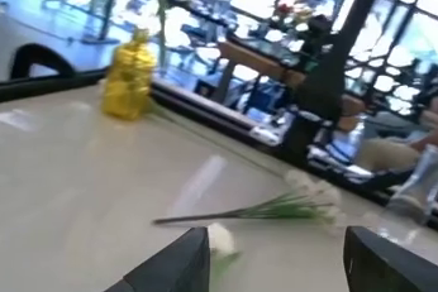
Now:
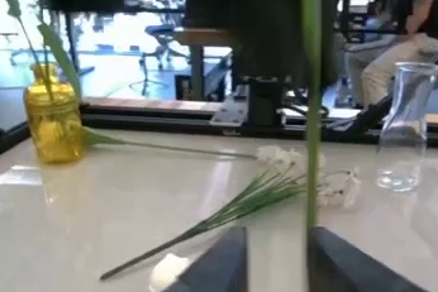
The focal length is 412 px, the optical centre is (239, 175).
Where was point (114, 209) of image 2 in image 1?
[163, 173]
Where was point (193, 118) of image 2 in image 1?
[233, 123]
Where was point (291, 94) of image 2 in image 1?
[325, 137]
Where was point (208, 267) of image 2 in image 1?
on the gripper
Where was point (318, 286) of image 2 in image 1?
on the gripper
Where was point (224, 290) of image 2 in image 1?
on the gripper
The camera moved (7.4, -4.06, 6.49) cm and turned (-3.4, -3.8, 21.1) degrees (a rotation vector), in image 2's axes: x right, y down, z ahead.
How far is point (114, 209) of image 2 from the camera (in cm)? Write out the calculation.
Match in image 1: (163, 173)
Lens distortion: small
Corrected for the turn = (163, 173) rotated by (3.4, 3.8, -21.1) degrees = (190, 172)
Shift in x = 190 - 114 = 76 px
Pixels from centre = 190 - 239 = -49 px
Depth = (focal length × move right - pixels from centre × move ahead) / shift = (412 × 7.4 - (-49) × 6.49) / 76 = (3048.8 - (-318.01)) / 76 = 3366.81 / 76 = 44.3 cm
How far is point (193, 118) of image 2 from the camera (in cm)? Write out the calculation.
Match in image 1: (233, 123)
Lens distortion: small
Corrected for the turn = (233, 123) rotated by (3.4, 3.8, -21.1) degrees = (237, 99)
Shift in x = 237 - 193 = 44 px
Pixels from centre = 237 - 239 = -2 px
Depth = (focal length × move right - pixels from centre × move ahead) / shift = (412 × 7.4 - (-2) × 6.49) / 44 = (3048.8 - (-12.98)) / 44 = 3061.78 / 44 = 69.6 cm
